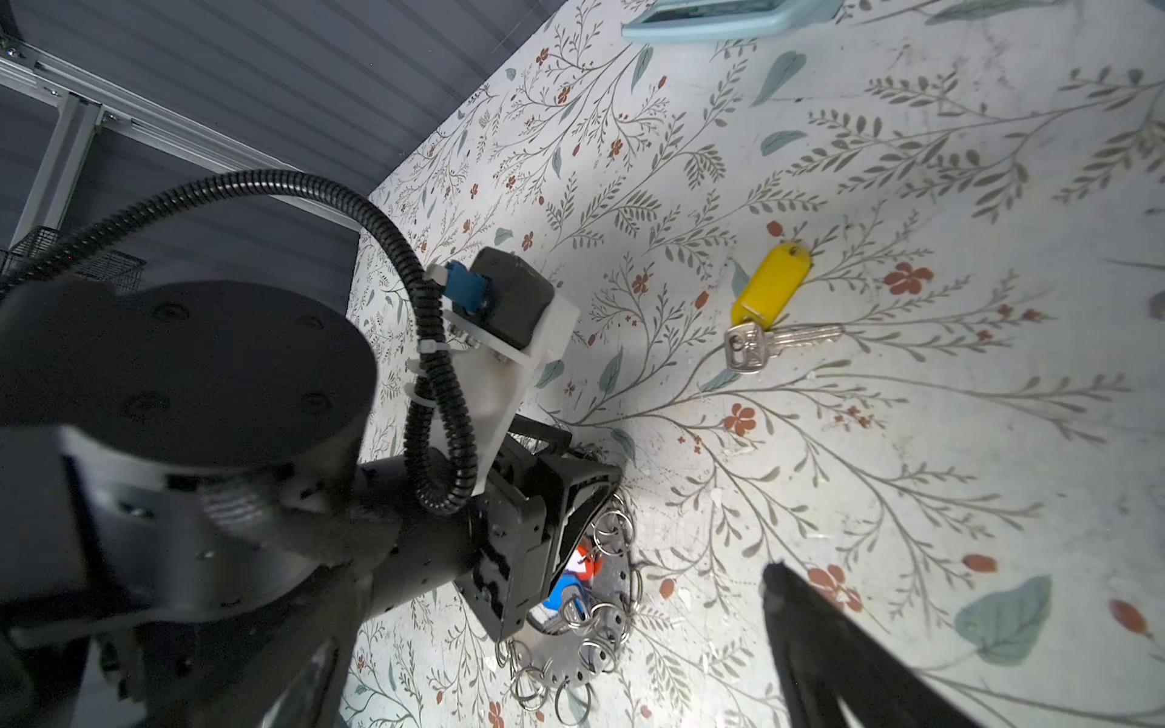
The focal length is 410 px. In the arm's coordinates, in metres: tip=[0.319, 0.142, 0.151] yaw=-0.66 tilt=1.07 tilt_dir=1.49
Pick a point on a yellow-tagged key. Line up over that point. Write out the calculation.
Yellow-tagged key: at (772, 296)
Where the gripper would land: (771, 549)
Offset right in the picture ≈ 0.023 m
Offset up in the picture ≈ 0.112 m
Picture right, in the arm's axes = (cos(yaw), sin(yaw)) = (cos(-0.66), sin(-0.66)) = (0.790, -0.613)
Picture up, in the arm's axes = (-sin(yaw), cos(yaw)) = (0.613, 0.790)
Move = offset right × picture right + offset up × picture up = 0.023 × (0.790, -0.613) + 0.112 × (0.613, 0.790) = (0.087, 0.074) m
New position = tip + move = (0.319, 0.142) + (0.087, 0.074) = (0.406, 0.216) m
Length of the move = √(0.087² + 0.074²) = 0.114 m
Lined up before the move (within 0.02 m)? 0.114 ≥ 0.02, so no
